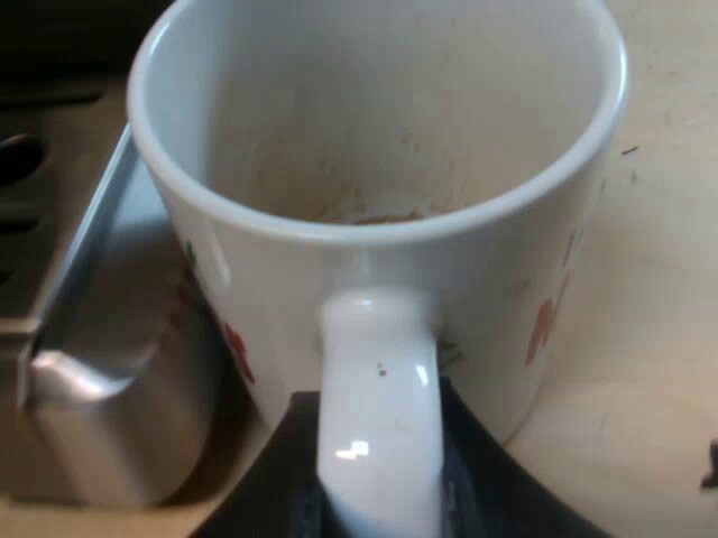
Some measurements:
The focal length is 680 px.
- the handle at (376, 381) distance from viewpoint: 0.093 m
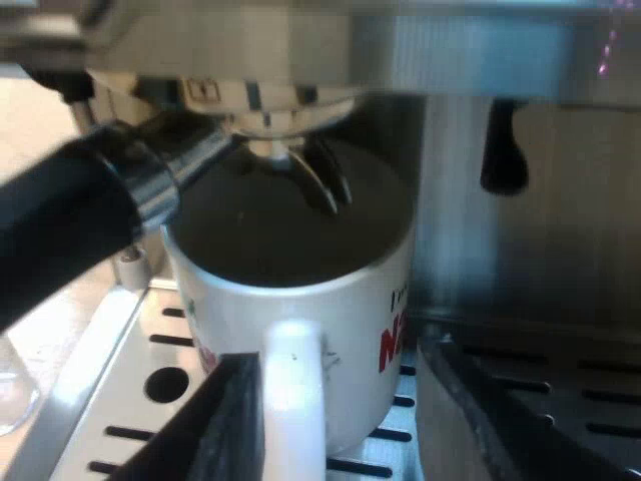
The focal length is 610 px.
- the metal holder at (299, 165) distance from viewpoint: 0.177 m
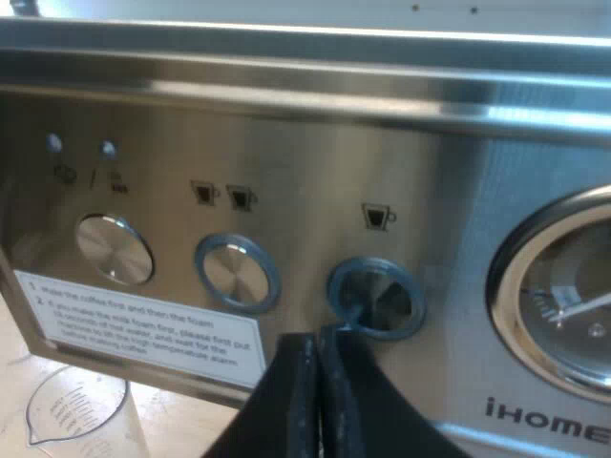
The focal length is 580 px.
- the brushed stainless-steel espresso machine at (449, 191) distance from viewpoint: 0.097 m
